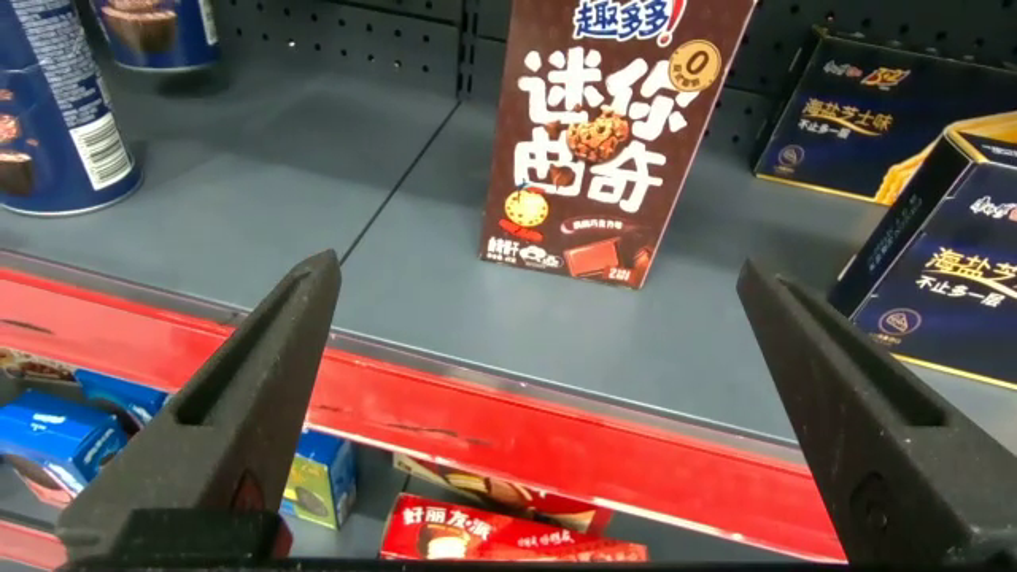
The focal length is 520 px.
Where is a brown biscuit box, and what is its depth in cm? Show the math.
Position in the image: (615, 64)
Edges: (500, 115), (697, 144)
Apparent size = √((697 - 500)² + (144 - 115)²) = 199 px
True size ≈ 8.8 cm
Distance = focal length × true size / apparent size = 520 × 8.8 / 199 = 23.0 cm
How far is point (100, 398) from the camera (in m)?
0.520
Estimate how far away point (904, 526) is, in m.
0.071
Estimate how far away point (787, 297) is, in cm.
10.4
